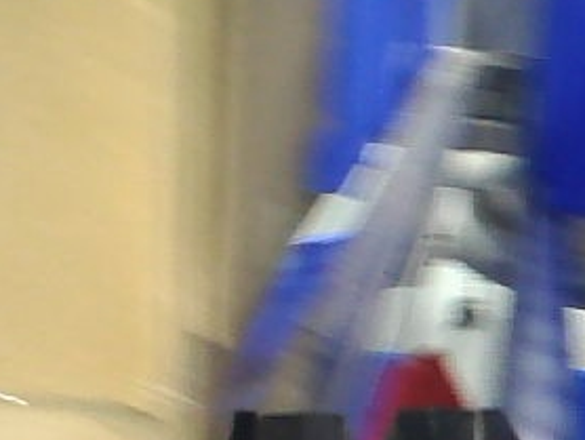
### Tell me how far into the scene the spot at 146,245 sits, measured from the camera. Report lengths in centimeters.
29.4 cm.

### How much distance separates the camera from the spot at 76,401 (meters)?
0.313 m.

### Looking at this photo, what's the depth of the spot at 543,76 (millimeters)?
644 mm.

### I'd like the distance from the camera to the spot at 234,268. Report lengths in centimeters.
31.1 cm.

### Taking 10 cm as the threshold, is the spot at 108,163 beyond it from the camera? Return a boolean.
True

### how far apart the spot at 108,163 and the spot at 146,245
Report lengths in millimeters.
25 mm.

